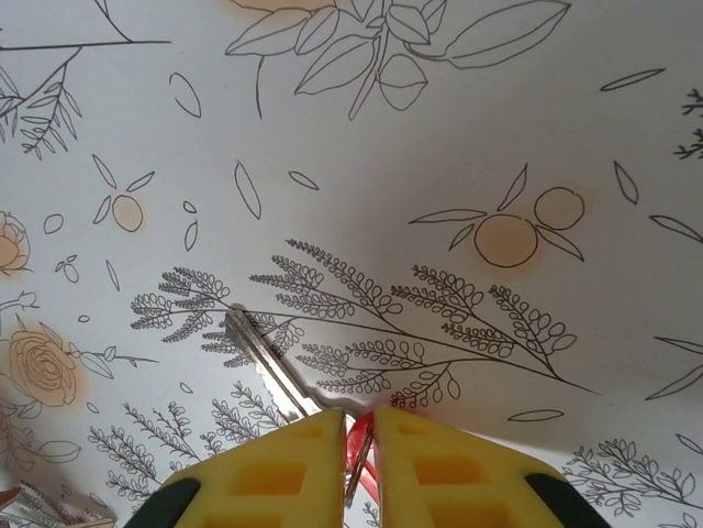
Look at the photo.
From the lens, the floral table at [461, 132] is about 0.08 meters away.
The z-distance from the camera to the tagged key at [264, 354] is 0.11 meters.
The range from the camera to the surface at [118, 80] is 0.10 meters.
